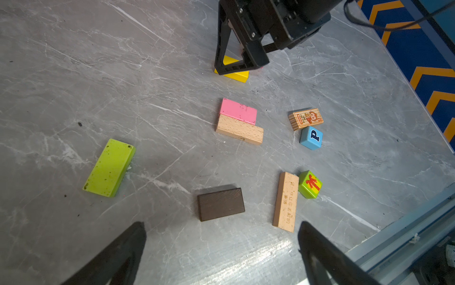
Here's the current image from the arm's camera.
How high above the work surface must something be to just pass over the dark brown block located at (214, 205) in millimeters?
15 millimetres.
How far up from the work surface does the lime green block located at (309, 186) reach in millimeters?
20 millimetres.
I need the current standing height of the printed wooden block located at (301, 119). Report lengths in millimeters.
15 millimetres.
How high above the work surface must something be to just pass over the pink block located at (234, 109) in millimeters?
15 millimetres.
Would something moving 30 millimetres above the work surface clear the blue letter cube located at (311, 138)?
Yep.
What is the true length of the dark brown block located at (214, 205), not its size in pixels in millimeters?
59 millimetres.
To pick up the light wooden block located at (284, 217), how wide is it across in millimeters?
29 millimetres.
